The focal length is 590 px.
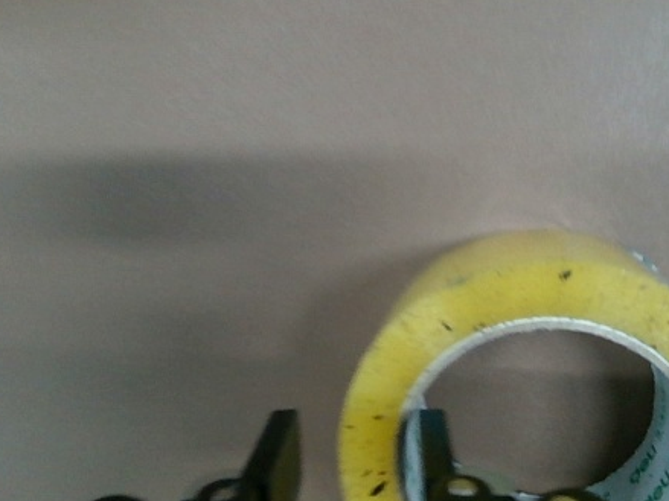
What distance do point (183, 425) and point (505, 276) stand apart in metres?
0.14

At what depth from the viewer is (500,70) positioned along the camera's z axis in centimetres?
17.7

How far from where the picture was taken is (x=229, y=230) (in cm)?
21.3

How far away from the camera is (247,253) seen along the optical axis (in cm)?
21.2

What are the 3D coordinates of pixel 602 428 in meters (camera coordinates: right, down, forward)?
(0.088, 0.059, 0.187)

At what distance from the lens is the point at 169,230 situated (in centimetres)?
21.9

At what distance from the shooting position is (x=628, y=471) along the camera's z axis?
18.3 centimetres

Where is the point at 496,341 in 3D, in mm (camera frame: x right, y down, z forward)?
(53, 30, 192)

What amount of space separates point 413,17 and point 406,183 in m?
0.05

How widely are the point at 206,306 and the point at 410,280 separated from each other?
0.08 metres

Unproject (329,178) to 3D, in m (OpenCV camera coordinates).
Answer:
(-0.001, -0.024, 0.198)

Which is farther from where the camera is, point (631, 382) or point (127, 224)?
point (127, 224)

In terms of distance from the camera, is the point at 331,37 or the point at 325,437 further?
the point at 325,437

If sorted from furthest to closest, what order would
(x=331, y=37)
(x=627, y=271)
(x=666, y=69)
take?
(x=331, y=37)
(x=666, y=69)
(x=627, y=271)

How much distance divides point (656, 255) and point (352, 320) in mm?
101

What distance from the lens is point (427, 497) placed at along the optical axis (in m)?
0.12

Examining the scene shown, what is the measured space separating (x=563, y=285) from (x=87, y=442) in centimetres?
19.5

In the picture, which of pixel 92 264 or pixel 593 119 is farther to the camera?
pixel 92 264

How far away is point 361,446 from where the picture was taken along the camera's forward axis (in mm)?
158

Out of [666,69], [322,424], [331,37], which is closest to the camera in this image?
[666,69]

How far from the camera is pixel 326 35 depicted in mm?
191

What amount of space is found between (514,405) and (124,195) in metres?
0.16

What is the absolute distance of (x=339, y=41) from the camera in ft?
0.62
